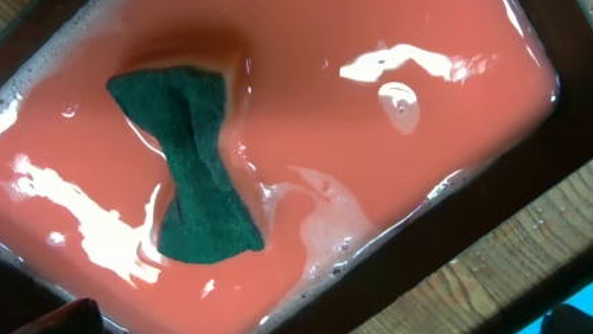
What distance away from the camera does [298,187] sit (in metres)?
0.222

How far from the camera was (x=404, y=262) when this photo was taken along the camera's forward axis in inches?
8.64

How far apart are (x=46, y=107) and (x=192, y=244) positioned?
3.34 inches

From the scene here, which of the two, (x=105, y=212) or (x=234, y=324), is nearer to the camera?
(x=105, y=212)

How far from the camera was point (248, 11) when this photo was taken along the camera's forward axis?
0.612ft

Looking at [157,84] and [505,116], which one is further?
[505,116]

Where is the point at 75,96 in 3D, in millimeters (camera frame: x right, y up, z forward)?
(-93, 30, 197)

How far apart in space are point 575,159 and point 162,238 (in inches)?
7.31

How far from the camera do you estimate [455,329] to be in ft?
0.912

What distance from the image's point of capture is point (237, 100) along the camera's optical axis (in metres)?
0.202

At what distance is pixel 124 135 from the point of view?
0.206 m

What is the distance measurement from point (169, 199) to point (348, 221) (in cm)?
8.9

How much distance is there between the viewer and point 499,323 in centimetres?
27.9

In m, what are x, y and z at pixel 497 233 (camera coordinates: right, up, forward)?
(0.114, -0.038, 0.250)

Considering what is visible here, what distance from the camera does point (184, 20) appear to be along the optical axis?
0.612ft

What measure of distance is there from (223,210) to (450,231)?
0.107m

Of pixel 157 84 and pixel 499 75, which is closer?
pixel 157 84

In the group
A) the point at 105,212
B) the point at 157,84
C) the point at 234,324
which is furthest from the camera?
the point at 234,324

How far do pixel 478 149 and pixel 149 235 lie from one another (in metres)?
0.168

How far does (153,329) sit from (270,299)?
0.216 ft

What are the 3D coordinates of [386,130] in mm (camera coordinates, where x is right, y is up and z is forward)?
(43, 17, 212)

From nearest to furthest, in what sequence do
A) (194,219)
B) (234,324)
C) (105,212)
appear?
(194,219)
(105,212)
(234,324)

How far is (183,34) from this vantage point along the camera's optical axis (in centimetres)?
18.9
